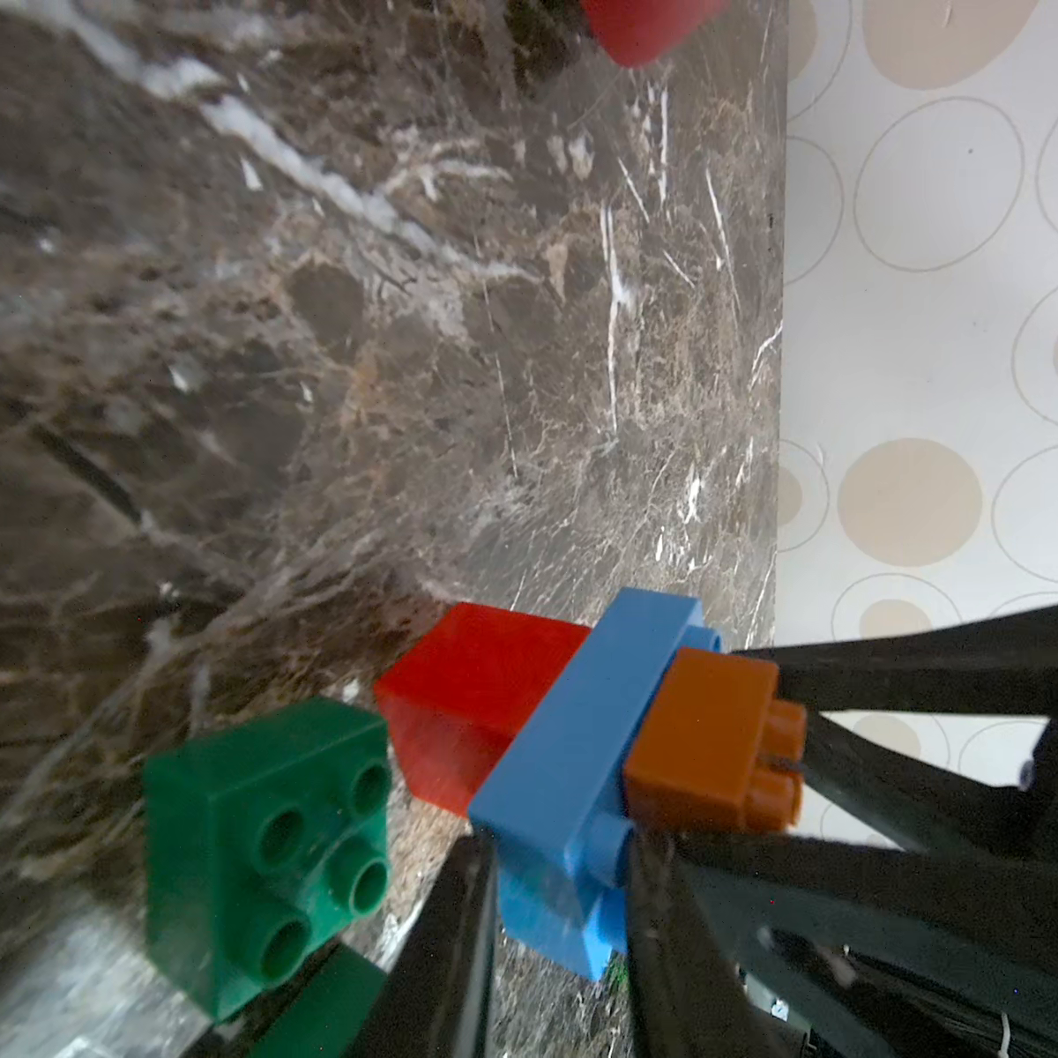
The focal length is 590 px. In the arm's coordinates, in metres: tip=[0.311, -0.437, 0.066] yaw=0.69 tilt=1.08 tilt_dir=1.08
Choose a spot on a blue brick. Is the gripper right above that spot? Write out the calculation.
Blue brick: pixel (577, 733)
Spot straight below the gripper: (556, 864)
Offset right in the image ≈ 0.011 m
Offset up in the image ≈ 0.015 m
Image right, in the arm's axes = (cos(yaw), sin(yaw)) = (cos(0.69), sin(0.69)) = (0.771, 0.637)
Image up, in the arm's axes = (-sin(yaw), cos(yaw)) = (-0.637, 0.771)
Move = offset right × image right + offset up × image up = 0.011 × (0.771, 0.637) + 0.015 × (-0.637, 0.771) = (-0.001, 0.019) m
Target = tip + move = (0.311, -0.437) + (-0.001, 0.019) = (0.310, -0.418) m
Length of the move = √((-0.001)² + 0.019²) = 0.019 m
Lined up (within 0.02 m)? 0.019 < 0.02, so yes
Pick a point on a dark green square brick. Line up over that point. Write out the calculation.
Dark green square brick: pixel (258, 824)
Spot straight below the gripper: (556, 864)
Offset right in the image ≈ -0.030 m
Offset up in the image ≈ 0.013 m
Image right, in the arm's axes = (cos(yaw), sin(yaw)) = (cos(0.69), sin(0.69)) = (0.771, 0.637)
Image up, in the arm's axes = (-sin(yaw), cos(yaw)) = (-0.637, 0.771)
Move = offset right × image right + offset up × image up = -0.030 × (0.771, 0.637) + 0.013 × (-0.637, 0.771) = (-0.031, -0.009) m
Target = tip + move = (0.311, -0.437) + (-0.031, -0.009) = (0.280, -0.446) m
Length of the move = √((-0.031)² + (-0.009)²) = 0.032 m
Lined up already (within 0.02 m)? 0.032 ≥ 0.02, so no
